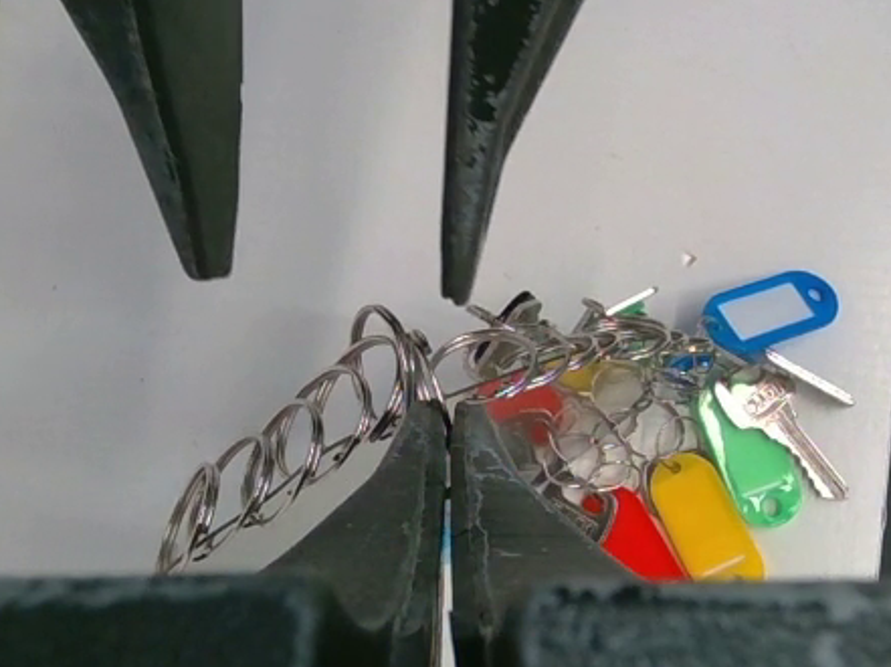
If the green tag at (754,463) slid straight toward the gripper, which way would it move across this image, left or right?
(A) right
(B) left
B
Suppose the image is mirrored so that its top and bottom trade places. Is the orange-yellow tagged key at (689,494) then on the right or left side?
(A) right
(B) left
A
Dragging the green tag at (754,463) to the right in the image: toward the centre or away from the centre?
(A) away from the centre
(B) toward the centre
A
